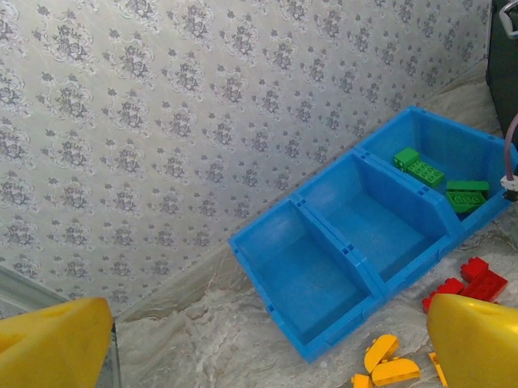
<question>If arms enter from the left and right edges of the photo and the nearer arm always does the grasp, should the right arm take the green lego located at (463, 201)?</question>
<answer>yes</answer>
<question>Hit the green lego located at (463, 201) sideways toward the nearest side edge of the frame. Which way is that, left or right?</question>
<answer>right</answer>
